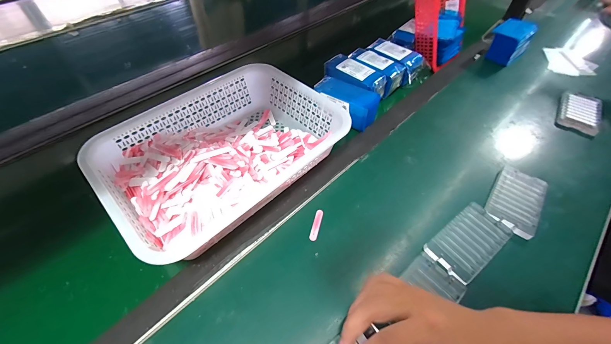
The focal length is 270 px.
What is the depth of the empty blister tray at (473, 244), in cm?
38.9
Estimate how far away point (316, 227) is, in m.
0.409
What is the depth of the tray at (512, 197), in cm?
43.9
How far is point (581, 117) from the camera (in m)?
0.571
